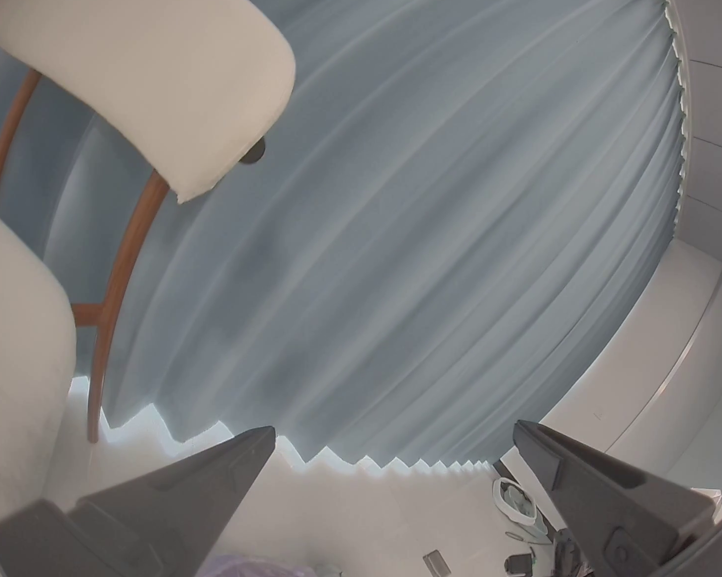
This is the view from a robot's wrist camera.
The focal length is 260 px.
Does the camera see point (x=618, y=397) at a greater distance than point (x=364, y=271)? yes
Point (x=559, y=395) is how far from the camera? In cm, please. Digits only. 142.6
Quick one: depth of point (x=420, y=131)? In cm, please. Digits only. 36.2
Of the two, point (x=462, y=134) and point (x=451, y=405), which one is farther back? point (x=451, y=405)
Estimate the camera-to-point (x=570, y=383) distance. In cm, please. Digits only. 141.0
